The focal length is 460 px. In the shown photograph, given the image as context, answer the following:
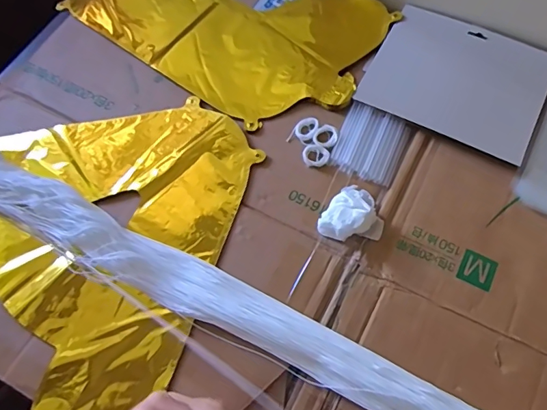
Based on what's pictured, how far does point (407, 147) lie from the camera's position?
501 millimetres

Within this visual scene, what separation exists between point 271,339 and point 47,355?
22.1 cm

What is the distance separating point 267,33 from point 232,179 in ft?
0.689

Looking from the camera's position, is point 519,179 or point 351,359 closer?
point 351,359

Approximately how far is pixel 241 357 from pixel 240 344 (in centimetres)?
1.2

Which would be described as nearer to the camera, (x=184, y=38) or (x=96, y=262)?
(x=96, y=262)

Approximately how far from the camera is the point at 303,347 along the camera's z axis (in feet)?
1.343

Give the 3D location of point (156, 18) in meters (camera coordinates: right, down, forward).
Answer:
(-0.151, -0.241, 0.609)

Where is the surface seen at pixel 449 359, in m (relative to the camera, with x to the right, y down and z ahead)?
(0.162, 0.142, 0.412)

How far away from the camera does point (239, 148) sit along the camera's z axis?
510mm

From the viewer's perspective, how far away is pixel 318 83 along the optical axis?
53.9 cm

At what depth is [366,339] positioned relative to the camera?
1.395ft

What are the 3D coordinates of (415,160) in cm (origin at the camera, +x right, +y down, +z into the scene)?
(15.6, -4.9, 49.4)

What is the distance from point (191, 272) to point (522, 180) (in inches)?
14.03

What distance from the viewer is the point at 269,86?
54.5cm

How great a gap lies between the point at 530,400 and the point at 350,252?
207 mm

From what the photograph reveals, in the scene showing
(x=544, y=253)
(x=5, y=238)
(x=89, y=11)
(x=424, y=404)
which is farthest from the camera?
(x=89, y=11)

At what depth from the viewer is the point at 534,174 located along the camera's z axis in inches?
18.67

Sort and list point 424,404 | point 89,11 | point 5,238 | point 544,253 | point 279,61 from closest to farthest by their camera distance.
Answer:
point 424,404 → point 544,253 → point 5,238 → point 279,61 → point 89,11

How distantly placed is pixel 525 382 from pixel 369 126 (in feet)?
0.976

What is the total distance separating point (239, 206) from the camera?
19.14 inches

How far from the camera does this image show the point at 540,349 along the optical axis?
1.334ft

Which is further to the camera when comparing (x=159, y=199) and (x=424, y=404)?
(x=159, y=199)
